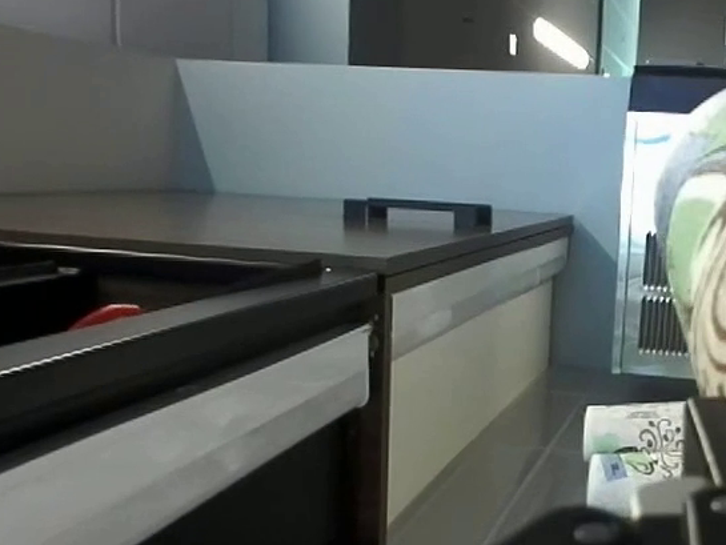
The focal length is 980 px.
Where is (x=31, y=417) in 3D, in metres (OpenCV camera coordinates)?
(-0.178, 0.081, 0.583)

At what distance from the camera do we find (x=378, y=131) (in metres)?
2.40

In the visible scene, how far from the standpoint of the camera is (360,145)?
2.42 metres

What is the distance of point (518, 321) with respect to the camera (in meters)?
1.95

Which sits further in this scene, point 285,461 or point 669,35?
point 669,35

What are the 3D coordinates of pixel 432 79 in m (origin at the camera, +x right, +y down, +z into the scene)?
(0.166, -0.451, 2.335)

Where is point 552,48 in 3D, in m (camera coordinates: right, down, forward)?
(1.201, -1.428, 6.222)

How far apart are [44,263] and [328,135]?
53.22 inches

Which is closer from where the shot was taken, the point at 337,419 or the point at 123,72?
the point at 337,419

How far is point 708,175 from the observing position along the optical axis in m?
0.20

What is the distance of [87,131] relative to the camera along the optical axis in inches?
91.31

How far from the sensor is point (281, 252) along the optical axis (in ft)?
3.63

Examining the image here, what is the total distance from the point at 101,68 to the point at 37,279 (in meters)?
1.34

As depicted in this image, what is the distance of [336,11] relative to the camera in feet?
11.76

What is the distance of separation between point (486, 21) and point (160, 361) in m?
4.62

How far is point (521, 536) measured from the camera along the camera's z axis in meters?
0.12

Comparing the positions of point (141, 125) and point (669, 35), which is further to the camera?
point (669, 35)

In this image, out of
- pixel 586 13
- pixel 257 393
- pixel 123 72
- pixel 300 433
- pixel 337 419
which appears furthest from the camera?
pixel 586 13

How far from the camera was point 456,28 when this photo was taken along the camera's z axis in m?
4.65

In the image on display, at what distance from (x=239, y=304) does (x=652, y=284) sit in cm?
120.0

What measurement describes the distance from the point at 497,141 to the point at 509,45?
10.776ft

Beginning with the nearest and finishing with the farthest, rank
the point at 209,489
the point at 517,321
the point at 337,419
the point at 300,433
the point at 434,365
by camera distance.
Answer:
the point at 209,489, the point at 300,433, the point at 337,419, the point at 434,365, the point at 517,321

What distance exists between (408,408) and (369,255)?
0.27 metres
